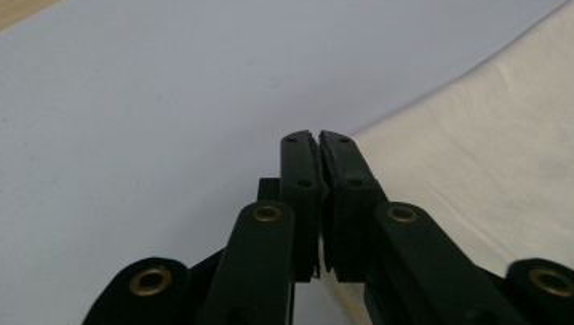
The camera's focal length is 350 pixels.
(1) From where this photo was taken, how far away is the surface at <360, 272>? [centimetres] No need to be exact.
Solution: It's roughly 8 cm from the lens.
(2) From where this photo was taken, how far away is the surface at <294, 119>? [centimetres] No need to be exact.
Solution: It's roughly 18 cm from the lens.
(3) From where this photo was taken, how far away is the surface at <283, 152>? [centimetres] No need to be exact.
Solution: It's roughly 10 cm from the lens.
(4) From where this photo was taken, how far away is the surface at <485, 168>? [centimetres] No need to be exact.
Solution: It's roughly 16 cm from the lens.
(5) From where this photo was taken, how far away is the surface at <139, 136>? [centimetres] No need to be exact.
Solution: It's roughly 18 cm from the lens.
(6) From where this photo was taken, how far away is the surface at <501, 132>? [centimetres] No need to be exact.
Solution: It's roughly 17 cm from the lens.
